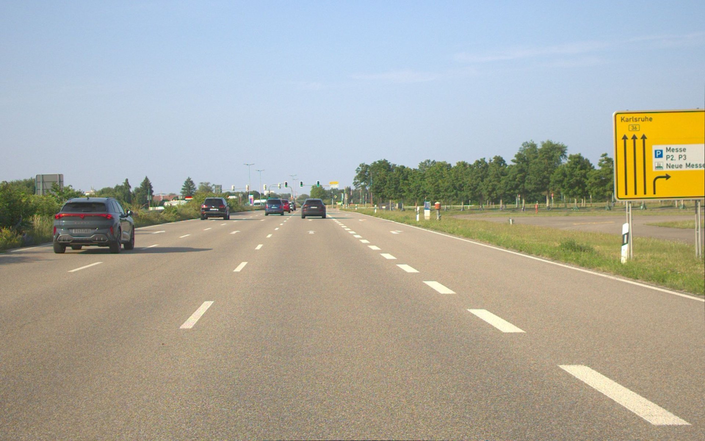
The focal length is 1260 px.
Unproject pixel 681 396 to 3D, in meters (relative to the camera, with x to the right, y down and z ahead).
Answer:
(2.61, 1.41, 9.89)

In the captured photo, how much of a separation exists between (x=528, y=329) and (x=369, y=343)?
2.35 metres

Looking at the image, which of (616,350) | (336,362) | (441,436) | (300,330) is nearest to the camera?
(441,436)

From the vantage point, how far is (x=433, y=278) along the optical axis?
24.6 metres

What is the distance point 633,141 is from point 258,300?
580 inches

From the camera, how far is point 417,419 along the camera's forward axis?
8.86 m

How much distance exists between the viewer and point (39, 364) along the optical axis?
11.8 m

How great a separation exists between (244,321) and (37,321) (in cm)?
261

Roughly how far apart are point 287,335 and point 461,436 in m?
6.24

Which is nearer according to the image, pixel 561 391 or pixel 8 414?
pixel 8 414

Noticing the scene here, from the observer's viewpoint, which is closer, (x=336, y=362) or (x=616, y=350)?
(x=336, y=362)

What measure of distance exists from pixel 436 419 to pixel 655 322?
7776 millimetres

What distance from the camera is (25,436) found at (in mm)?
8169

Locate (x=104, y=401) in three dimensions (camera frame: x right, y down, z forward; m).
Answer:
(-1.88, 1.41, 9.64)

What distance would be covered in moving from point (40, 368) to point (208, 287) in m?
10.4

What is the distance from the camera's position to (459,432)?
841 centimetres

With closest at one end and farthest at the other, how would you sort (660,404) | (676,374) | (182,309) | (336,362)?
(660,404) → (676,374) → (336,362) → (182,309)

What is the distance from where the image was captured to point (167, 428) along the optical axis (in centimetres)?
843

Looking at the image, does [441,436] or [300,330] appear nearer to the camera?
[441,436]

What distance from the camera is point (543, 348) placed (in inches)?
516

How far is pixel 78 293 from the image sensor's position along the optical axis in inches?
806

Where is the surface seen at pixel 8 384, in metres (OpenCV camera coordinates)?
(-2.85, 1.40, 10.53)

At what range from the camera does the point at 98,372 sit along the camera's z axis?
11.1 meters
